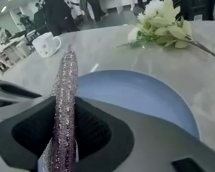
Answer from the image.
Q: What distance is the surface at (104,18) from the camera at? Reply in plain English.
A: Estimated at 284.0 centimetres.
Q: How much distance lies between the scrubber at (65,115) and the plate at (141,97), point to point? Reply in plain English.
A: ~13.9 centimetres
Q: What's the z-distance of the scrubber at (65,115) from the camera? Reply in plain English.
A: Its depth is about 9.8 centimetres.
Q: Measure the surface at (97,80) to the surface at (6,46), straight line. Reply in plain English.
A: 145.9 centimetres
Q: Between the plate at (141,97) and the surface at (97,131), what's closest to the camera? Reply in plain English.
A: The surface at (97,131), it seems.
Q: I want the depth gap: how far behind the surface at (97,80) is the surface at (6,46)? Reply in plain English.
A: The gap is 66.1 centimetres.
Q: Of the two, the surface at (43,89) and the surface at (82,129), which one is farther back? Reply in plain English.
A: Farther: the surface at (43,89)
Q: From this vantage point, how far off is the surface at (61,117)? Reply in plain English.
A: Roughly 9.6 centimetres from the viewpoint.
